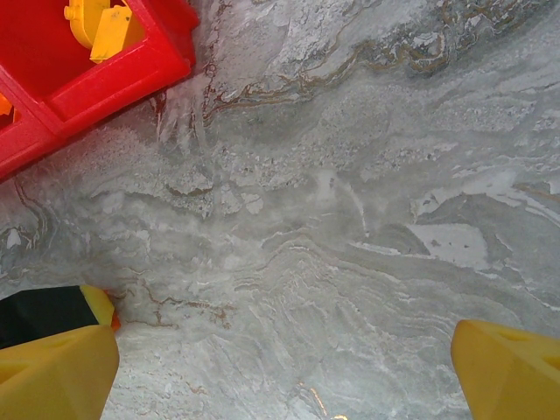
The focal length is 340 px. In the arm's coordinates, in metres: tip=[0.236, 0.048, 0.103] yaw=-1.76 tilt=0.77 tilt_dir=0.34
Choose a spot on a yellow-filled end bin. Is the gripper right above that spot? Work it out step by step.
Yellow-filled end bin: pixel (105, 79)
Spot straight below the gripper: (362, 310)
Offset right in the image ≈ -0.144 m
Offset up in the image ≈ 0.145 m
Image right, in the arm's axes = (cos(yaw), sin(yaw)) = (cos(-1.76), sin(-1.76)) = (-0.188, -0.982)
Image up, in the arm's axes = (-sin(yaw), cos(yaw)) = (0.982, -0.188)
Move = offset right × image right + offset up × image up = -0.144 × (-0.188, -0.982) + 0.145 × (0.982, -0.188) = (0.169, 0.114) m
New position = tip + move = (0.236, 0.048) + (0.169, 0.114) = (0.405, 0.162) m
Length of the move = √(0.169² + 0.114²) = 0.204 m
Lined up (within 0.02 m)? 0.204 ≥ 0.02, so no
